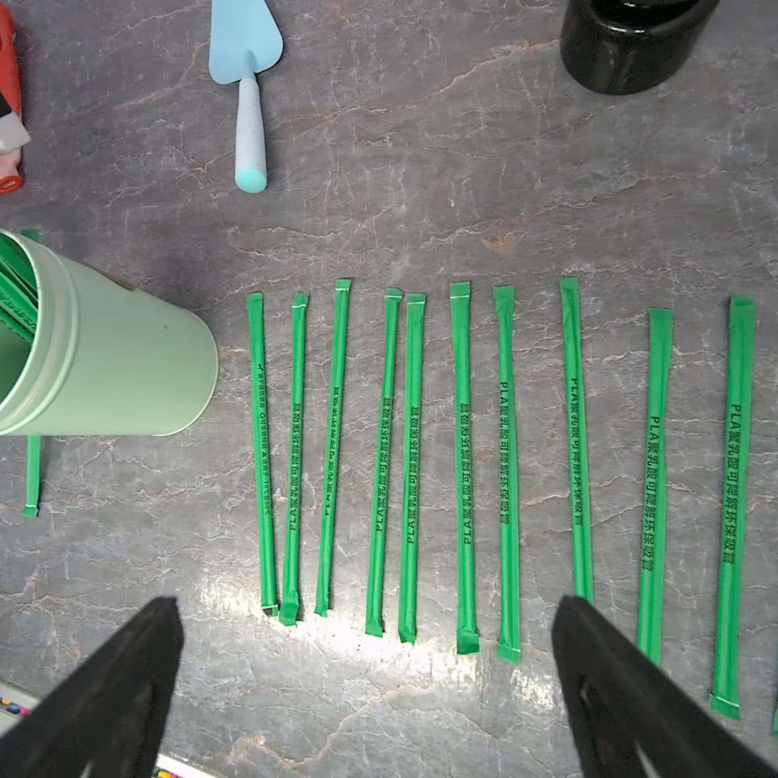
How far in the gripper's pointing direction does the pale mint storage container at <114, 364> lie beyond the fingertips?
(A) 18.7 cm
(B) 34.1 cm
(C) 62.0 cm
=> A
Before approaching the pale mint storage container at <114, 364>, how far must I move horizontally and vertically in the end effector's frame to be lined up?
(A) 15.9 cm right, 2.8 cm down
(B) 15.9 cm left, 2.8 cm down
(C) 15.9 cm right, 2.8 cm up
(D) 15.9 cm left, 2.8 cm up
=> B
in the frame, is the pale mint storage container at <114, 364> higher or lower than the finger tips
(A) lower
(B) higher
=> B
